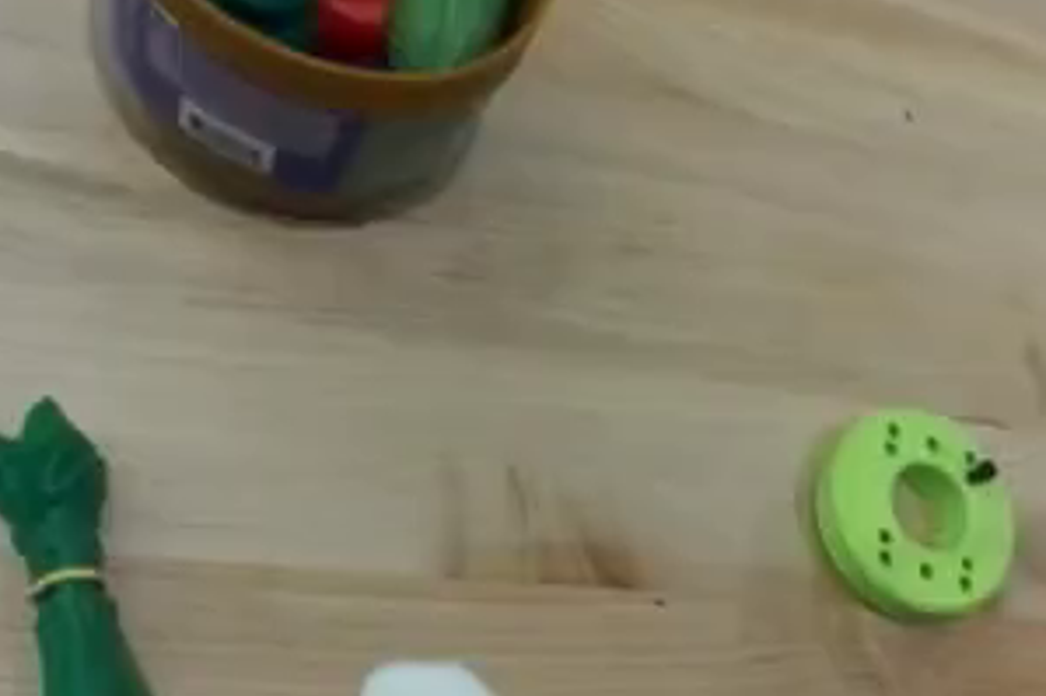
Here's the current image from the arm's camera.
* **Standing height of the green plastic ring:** 2 cm
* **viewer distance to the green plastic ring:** 54 cm
